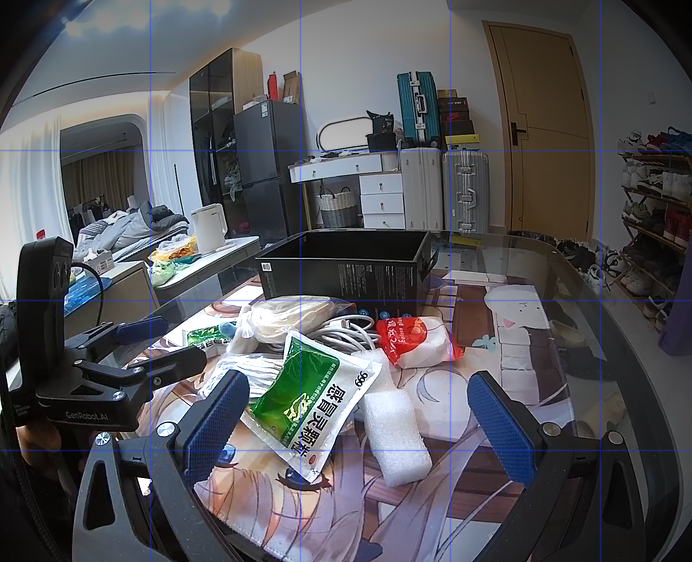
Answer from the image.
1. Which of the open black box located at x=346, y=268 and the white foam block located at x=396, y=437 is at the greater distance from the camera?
The open black box
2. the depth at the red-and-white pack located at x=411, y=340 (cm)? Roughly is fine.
Around 21 centimetres
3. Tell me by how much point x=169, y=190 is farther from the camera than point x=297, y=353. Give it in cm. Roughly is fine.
Around 248 centimetres
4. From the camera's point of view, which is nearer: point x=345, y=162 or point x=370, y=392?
Point x=370, y=392
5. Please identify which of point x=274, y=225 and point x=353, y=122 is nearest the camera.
Point x=353, y=122
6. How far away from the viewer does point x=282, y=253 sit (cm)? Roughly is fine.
Around 32 centimetres
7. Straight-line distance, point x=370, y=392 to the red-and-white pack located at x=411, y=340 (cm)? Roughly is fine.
Around 7 centimetres
